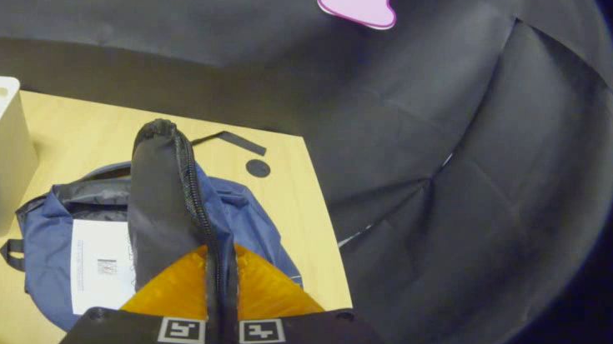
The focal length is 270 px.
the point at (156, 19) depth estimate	41.8cm.
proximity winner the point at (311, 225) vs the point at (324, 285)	The point at (324, 285).
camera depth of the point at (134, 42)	44.2cm.
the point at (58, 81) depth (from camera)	45.5cm.
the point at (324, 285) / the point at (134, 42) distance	67.0cm.
